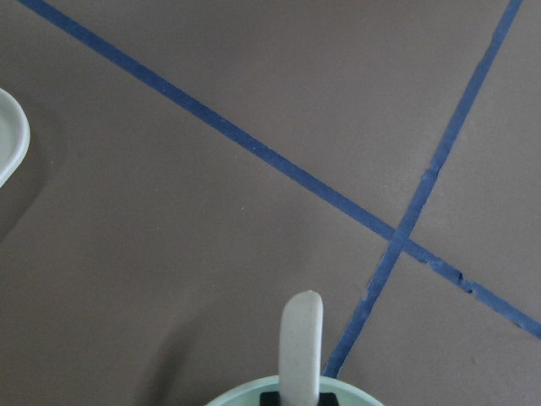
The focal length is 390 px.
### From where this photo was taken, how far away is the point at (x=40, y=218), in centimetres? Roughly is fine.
23 centimetres

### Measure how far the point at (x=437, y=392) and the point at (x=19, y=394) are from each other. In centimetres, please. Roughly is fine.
24 centimetres

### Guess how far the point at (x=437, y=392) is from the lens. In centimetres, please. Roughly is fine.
24 centimetres

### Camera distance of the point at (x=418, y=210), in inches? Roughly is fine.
11 inches

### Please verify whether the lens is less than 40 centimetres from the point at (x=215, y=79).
Yes

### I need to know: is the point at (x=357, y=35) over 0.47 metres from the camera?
No

